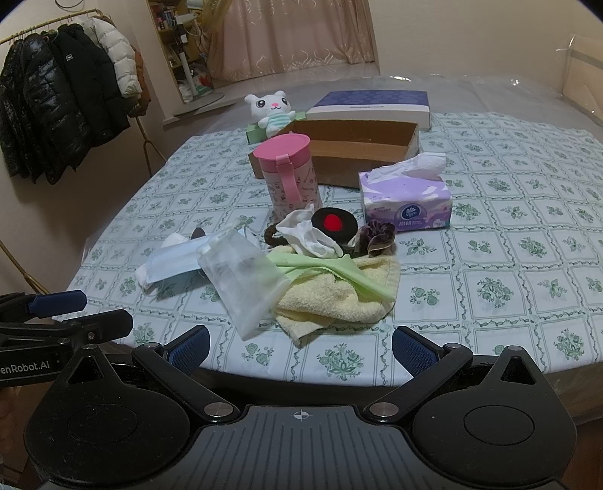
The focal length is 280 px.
viewer distance to the spot at (x=538, y=305): 0.269 m
closest to lens, the spot at (x=493, y=67) or the spot at (x=94, y=308): The spot at (x=94, y=308)
the spot at (x=422, y=169) observed depth: 0.383 m
